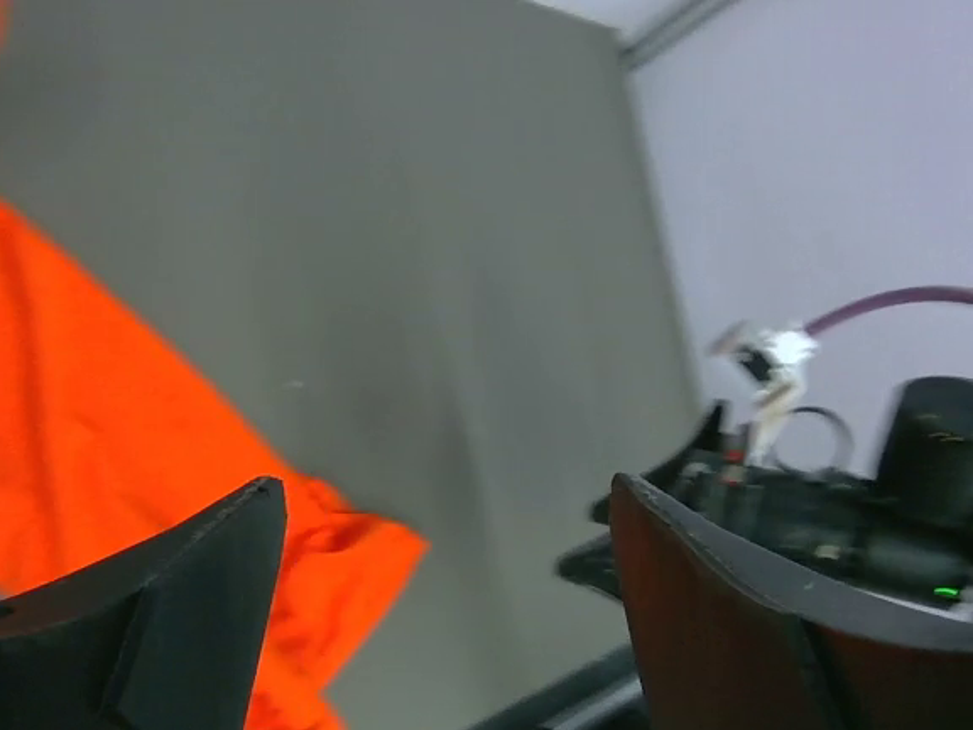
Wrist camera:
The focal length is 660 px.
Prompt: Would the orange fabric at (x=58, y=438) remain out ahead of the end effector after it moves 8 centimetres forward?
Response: yes

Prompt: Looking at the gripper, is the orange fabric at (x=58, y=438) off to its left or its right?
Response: Pretty sure it's left.

